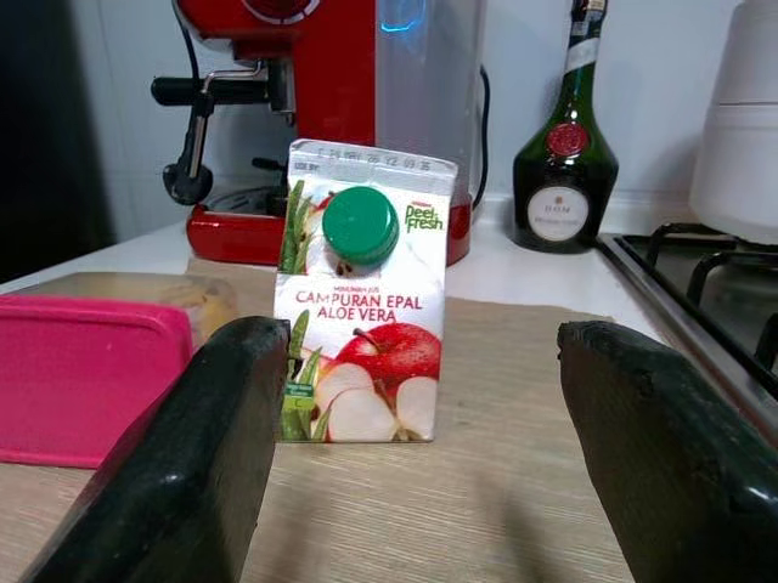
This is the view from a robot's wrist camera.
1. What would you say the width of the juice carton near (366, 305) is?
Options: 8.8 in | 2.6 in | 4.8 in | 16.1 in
2.6 in
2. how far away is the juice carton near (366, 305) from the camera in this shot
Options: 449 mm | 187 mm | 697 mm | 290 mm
187 mm
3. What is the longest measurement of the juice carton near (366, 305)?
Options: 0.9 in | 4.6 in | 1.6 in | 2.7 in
4.6 in
